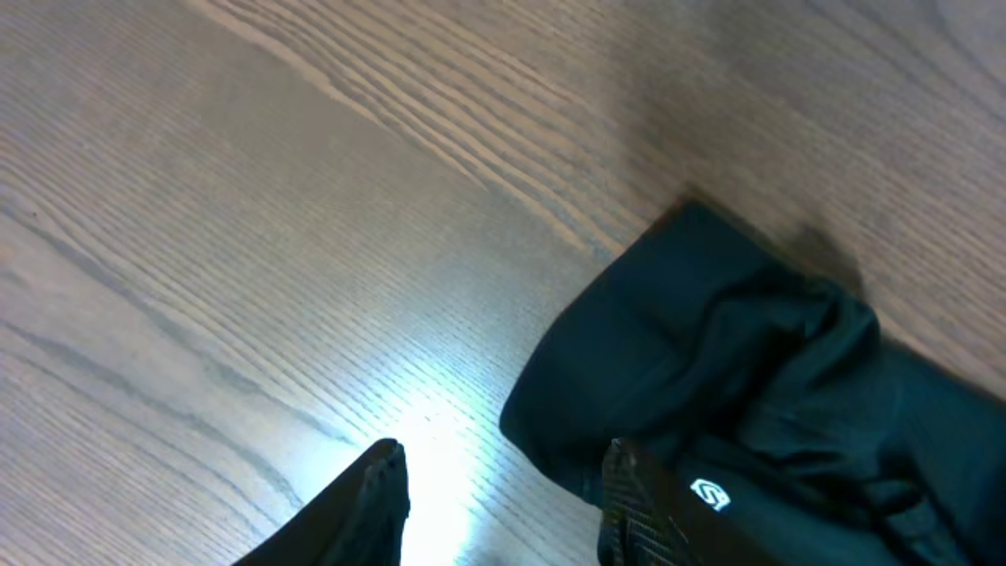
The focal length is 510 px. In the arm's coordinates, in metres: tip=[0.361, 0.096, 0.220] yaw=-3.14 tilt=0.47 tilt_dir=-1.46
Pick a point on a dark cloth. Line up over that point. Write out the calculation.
Dark cloth: at (714, 356)
Where the gripper would land: (525, 341)
Error right in the image ~ 0.111 m
Error up in the image ~ -0.005 m
Image right, in the arm's axes = (cos(yaw), sin(yaw)) = (cos(-3.14), sin(-3.14)) = (-1.000, -0.002)
Image up, in the arm's axes = (-sin(yaw), cos(yaw)) = (0.002, -1.000)
Move = error right * image right + error up * image up = 0.111 * (-1.000, -0.002) + (-0.005) * (0.002, -1.000) = (-0.111, 0.005) m
Target = tip + move = (0.361, 0.096) + (-0.111, 0.005) = (0.250, 0.101) m
Distance to move = sqrt((-0.111)**2 + 0.005**2) = 0.111 m
Lined up before the move (within 0.02 m)? 0.111 >= 0.02, so no
